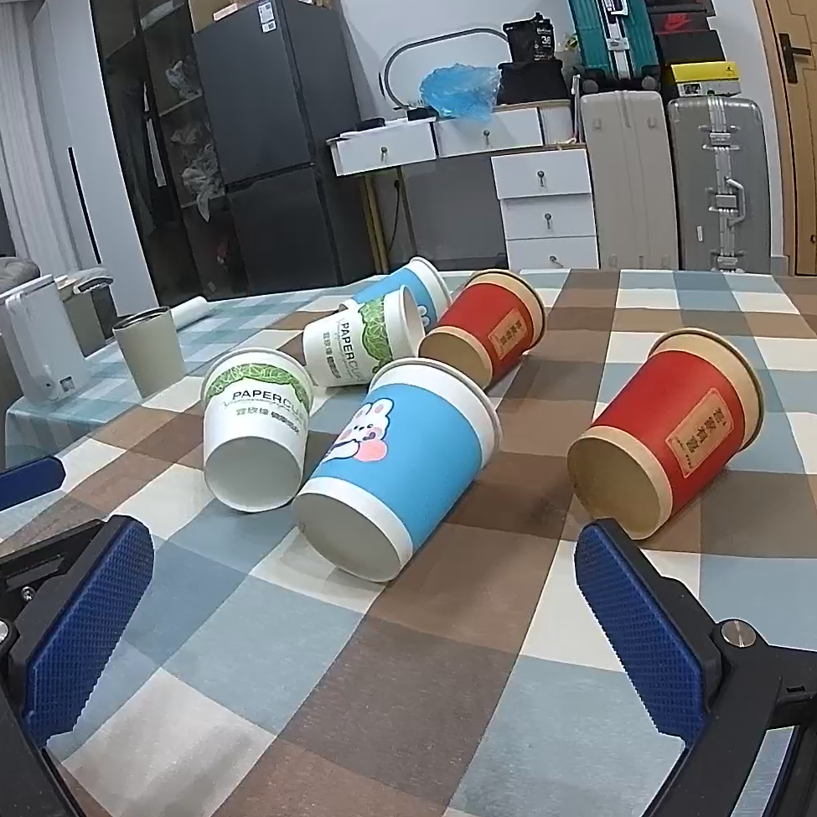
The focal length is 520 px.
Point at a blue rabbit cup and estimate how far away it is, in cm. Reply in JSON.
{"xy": [399, 463], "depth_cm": 21.4}
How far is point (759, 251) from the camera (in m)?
1.379
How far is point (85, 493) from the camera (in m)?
0.338
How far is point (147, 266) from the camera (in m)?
2.887
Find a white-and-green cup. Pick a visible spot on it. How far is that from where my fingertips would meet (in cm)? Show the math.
Where the fingertips would meet: at (365, 521), depth: about 12.9 cm
White-and-green cup: at (255, 423), depth: about 27.1 cm
Forward = object depth - fingertip depth = 27.1 - 12.9 = 14.2 cm
Right of the fingertips: about -5.7 cm
Down from the fingertips: about -1.3 cm
Distance = sqrt(forward^2 + right^2 + down^2) = sqrt(14.2^2 + (-5.7)^2 + (-1.3)^2) = 15.4 cm
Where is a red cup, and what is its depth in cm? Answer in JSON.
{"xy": [667, 430], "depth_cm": 18.3}
